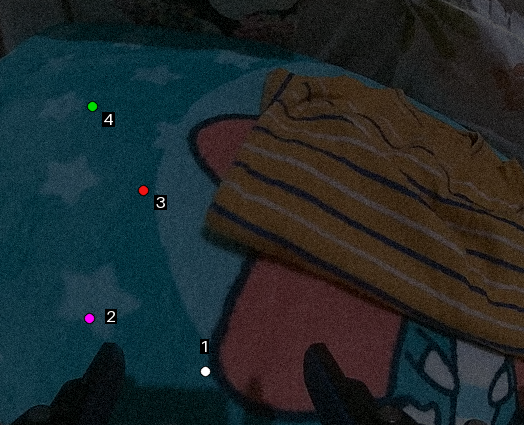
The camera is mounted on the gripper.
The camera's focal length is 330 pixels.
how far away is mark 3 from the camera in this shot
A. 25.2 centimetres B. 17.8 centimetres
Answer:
A
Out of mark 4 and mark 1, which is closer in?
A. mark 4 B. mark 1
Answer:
B
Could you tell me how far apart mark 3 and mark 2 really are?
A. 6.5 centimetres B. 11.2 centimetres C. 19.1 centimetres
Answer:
B
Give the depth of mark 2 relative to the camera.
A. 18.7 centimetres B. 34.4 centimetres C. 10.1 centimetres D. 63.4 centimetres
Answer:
A
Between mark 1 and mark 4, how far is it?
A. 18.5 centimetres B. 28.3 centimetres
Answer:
B
